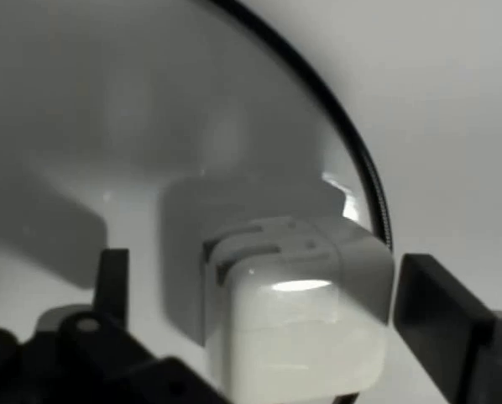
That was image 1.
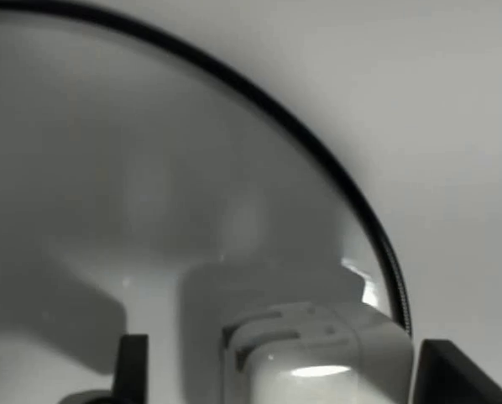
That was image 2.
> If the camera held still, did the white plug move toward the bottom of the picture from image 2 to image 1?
no
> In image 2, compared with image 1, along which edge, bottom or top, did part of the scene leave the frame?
bottom
